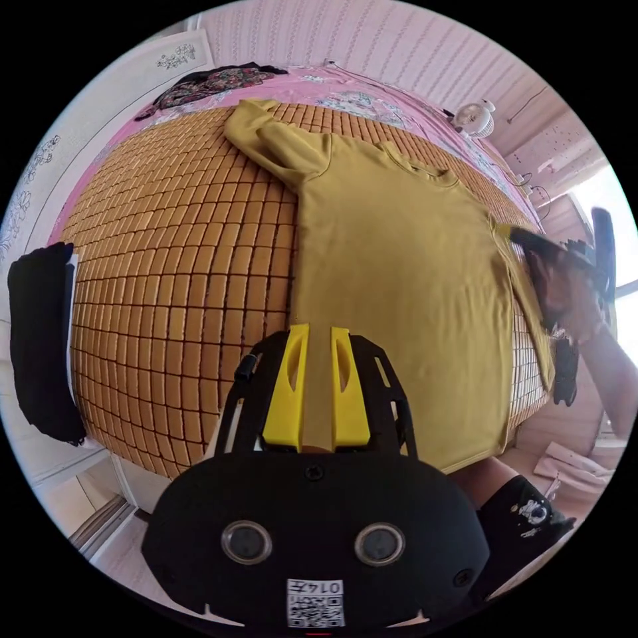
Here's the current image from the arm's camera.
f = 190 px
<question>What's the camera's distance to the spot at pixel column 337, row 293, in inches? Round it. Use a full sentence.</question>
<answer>The camera is separated from the spot at pixel column 337, row 293 by 9 in.</answer>
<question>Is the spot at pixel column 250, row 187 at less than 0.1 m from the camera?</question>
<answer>No.</answer>
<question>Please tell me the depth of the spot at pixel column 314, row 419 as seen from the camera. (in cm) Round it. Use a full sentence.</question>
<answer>In camera coordinates, the spot at pixel column 314, row 419 has a depth of 19 cm.</answer>
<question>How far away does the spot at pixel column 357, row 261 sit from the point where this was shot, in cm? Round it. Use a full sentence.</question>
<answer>The spot at pixel column 357, row 261 sits 23 cm from the camera.</answer>
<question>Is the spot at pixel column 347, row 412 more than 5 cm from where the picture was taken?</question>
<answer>Yes.</answer>
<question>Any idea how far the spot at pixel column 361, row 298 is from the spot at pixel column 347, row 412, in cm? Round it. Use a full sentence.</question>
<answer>As the crow flies, the spot at pixel column 361, row 298 to the spot at pixel column 347, row 412 is 17 cm.</answer>
